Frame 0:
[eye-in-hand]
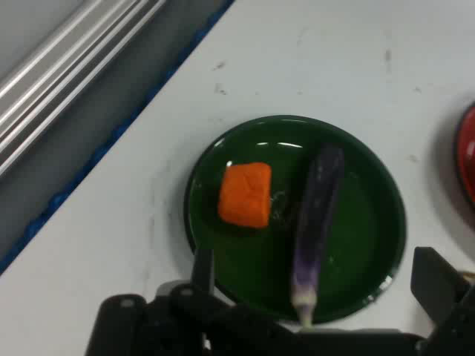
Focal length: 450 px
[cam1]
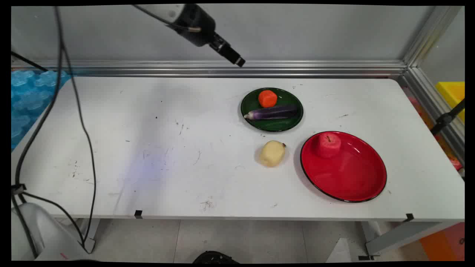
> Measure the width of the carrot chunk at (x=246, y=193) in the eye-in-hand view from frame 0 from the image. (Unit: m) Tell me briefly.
About 0.050 metres, judging by the image.
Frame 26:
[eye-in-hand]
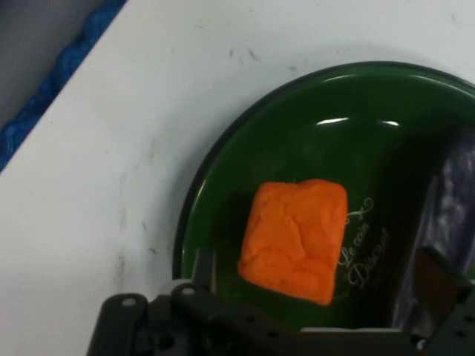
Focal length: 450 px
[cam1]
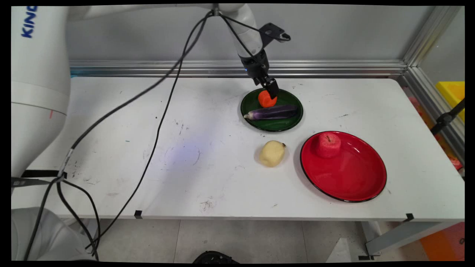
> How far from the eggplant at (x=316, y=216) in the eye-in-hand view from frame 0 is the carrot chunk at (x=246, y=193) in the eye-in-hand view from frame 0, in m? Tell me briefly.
About 0.072 metres, straight-line.
